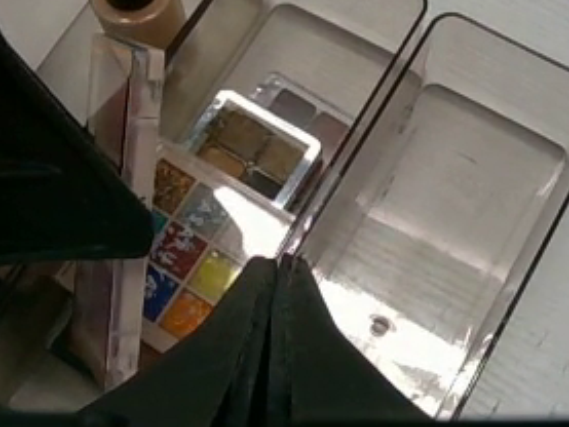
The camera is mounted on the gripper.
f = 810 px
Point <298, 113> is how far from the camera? About 35.5 centimeters.
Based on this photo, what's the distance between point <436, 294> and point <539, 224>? About 5.5 centimeters.
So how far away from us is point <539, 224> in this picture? About 34.6 centimeters.
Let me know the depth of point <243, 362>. About 9.5 centimeters.
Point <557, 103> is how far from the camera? About 32.8 centimeters.
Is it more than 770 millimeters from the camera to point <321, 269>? No.
